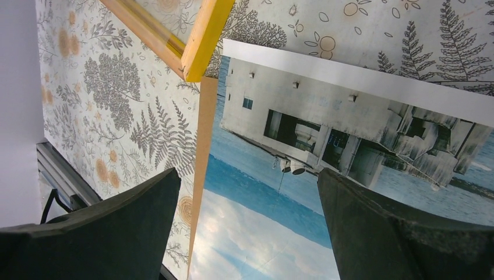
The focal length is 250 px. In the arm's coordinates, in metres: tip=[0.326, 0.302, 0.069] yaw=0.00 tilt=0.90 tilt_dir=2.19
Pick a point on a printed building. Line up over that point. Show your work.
Printed building: at (323, 125)
Where the gripper would land: (293, 155)
Offset right in the picture: about 0.023 m
Offset up in the picture: about 0.025 m
Picture right, in the arm's axes = (cos(yaw), sin(yaw)) = (cos(0.00), sin(0.00)) = (1.000, 0.000)
Picture up, in the arm's axes = (-sin(yaw), cos(yaw)) = (0.000, 1.000)
Move = offset right * picture right + offset up * picture up = 0.023 * (1.000, 0.000) + 0.025 * (0.000, 1.000) = (0.023, 0.025) m
Goal = tip + move = (0.326, 0.302) + (0.023, 0.025) = (0.349, 0.327) m
Distance to move = sqrt(0.023^2 + 0.025^2) = 0.034 m
Lined up already (within 0.02 m)? 0.034 >= 0.02, so no
